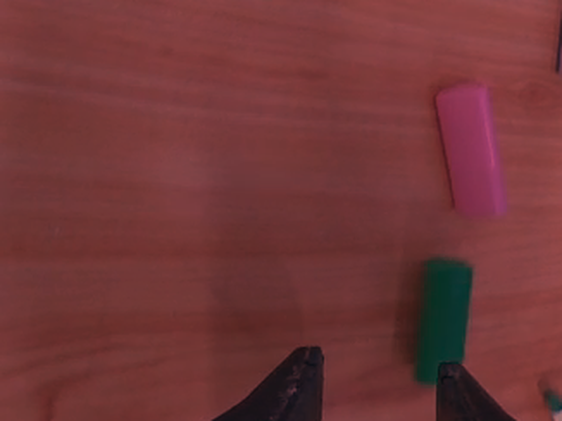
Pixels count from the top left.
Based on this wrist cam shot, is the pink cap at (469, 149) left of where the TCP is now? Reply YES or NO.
NO
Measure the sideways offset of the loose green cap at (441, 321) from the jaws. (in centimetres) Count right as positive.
1.6
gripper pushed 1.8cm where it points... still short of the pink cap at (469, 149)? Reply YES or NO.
YES
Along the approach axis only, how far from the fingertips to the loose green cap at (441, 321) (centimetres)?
1.8
